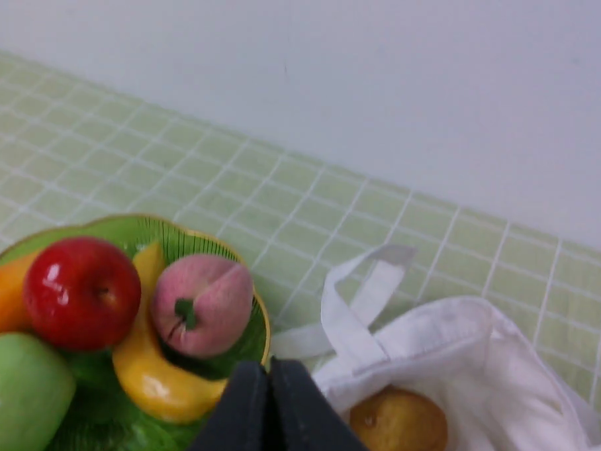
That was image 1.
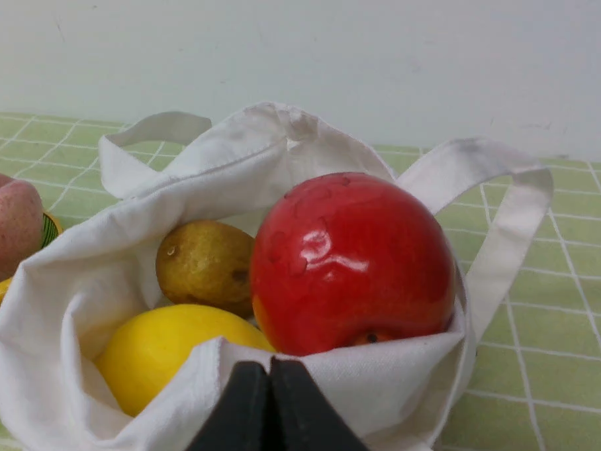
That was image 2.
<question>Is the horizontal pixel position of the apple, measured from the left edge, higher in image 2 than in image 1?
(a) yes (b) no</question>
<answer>(a) yes</answer>
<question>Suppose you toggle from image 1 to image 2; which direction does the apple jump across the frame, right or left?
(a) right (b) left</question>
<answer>(a) right</answer>
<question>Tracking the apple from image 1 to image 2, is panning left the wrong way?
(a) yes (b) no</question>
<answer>(a) yes</answer>
